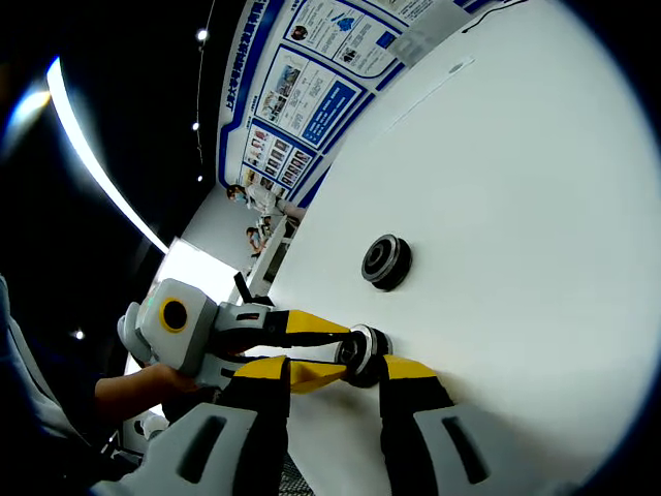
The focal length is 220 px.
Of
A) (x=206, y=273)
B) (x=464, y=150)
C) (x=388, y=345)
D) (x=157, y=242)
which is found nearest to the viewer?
(x=388, y=345)

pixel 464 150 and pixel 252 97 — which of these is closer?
pixel 464 150

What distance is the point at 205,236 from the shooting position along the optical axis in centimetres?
369.6

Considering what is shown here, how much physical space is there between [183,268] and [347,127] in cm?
363.9

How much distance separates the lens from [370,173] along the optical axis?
36.9 centimetres

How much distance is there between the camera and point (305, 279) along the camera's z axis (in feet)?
1.255

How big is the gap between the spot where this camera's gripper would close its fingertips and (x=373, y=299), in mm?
65

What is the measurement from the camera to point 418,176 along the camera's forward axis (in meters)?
0.209

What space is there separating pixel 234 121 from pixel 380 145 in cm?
302.8

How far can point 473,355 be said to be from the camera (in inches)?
3.12

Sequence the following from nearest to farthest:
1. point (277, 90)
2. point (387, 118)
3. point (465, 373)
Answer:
point (465, 373)
point (387, 118)
point (277, 90)

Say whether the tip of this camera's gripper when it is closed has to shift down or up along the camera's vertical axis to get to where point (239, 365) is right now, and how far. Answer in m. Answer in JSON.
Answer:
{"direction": "down", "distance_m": 0.021}

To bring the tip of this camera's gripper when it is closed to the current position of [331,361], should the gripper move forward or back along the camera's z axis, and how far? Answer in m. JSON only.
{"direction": "forward", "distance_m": 0.057}

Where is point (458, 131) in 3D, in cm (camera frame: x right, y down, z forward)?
(12.9, -13.0, 17.4)

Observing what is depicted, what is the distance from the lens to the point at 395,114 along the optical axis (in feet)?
1.416

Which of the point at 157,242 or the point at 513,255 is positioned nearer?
the point at 513,255

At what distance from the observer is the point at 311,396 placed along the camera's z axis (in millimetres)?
176

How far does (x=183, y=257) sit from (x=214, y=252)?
0.654m

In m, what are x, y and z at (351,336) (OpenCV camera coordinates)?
(0.012, 0.054, 0.140)

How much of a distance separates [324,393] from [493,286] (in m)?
0.155

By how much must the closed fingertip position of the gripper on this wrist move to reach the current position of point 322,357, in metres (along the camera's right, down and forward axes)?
(-0.016, 0.037, 0.073)

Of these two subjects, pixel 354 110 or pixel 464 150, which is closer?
pixel 464 150

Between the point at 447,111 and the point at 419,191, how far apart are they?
14.6 cm

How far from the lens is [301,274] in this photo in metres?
0.430

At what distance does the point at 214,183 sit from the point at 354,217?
4704 millimetres

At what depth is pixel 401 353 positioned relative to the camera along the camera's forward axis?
12.1 centimetres

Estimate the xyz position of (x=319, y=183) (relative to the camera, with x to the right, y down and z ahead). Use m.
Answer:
(-0.227, -1.107, 3.191)
